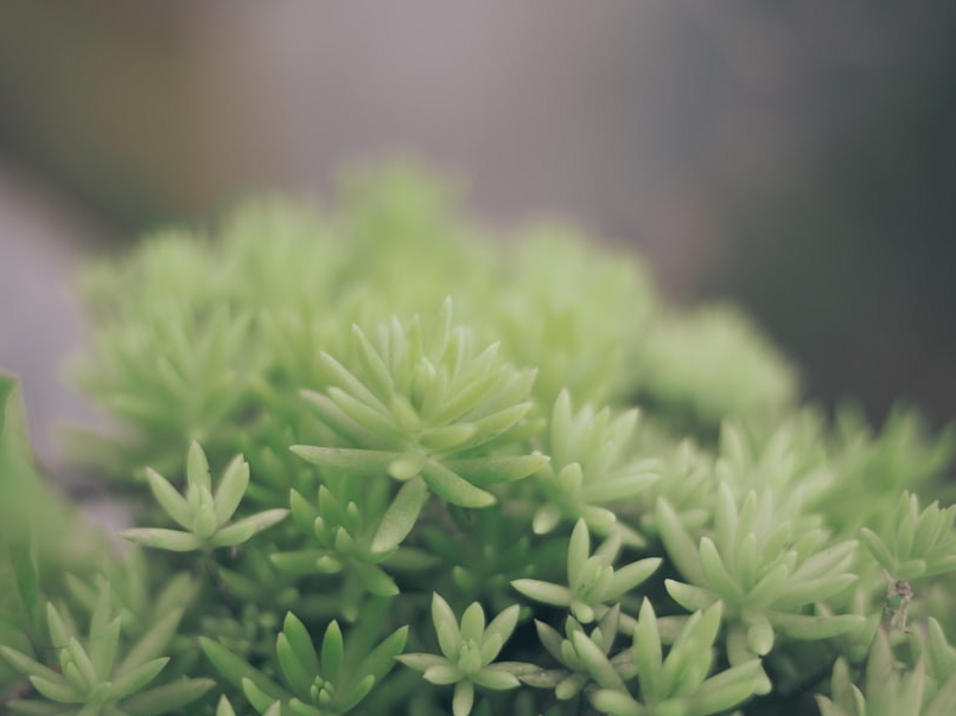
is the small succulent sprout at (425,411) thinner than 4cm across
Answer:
yep
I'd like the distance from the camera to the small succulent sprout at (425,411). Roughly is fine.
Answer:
Close to 0.10m.
